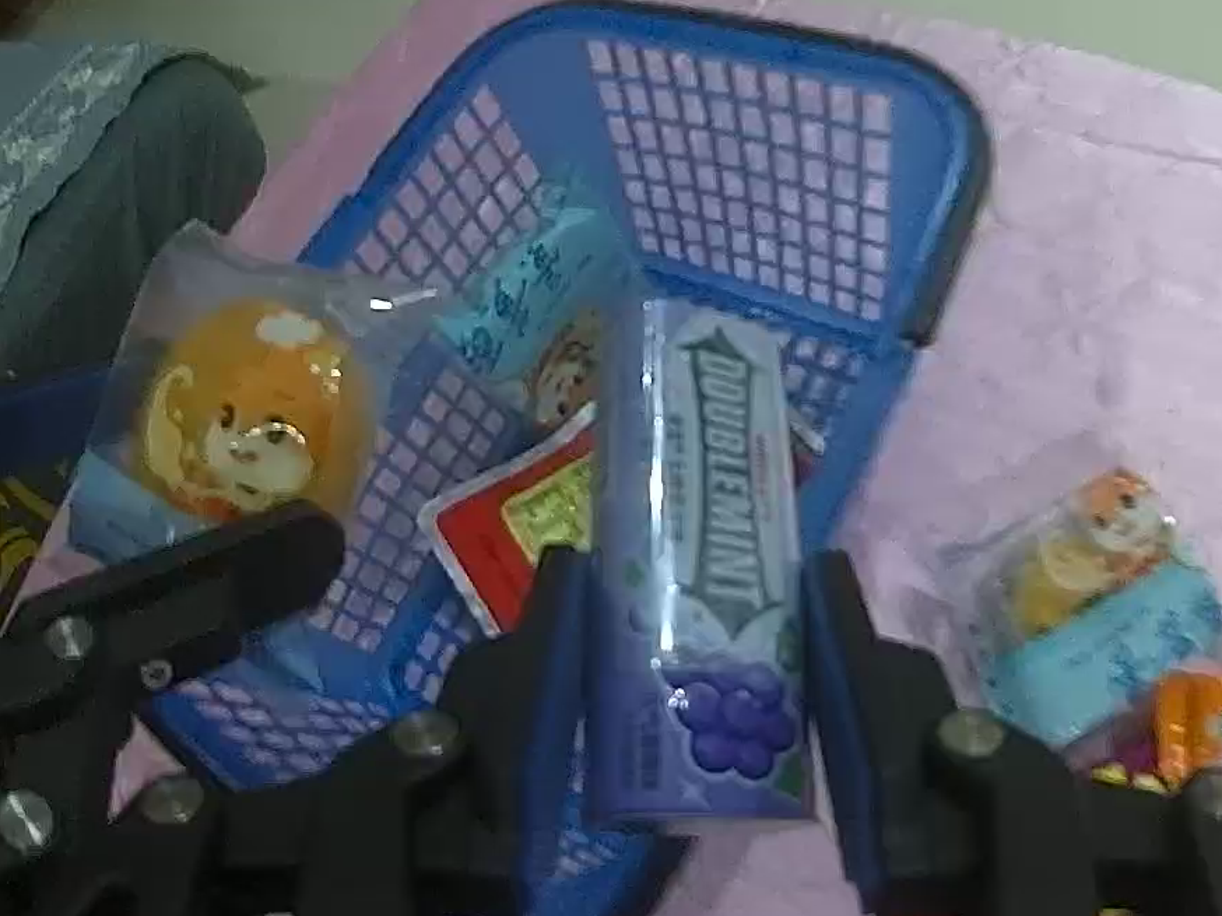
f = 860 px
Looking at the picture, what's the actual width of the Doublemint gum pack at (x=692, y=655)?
2.7 cm
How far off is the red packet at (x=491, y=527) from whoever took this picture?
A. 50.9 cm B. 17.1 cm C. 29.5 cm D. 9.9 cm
C.
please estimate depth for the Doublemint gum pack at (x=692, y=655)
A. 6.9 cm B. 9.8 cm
B.
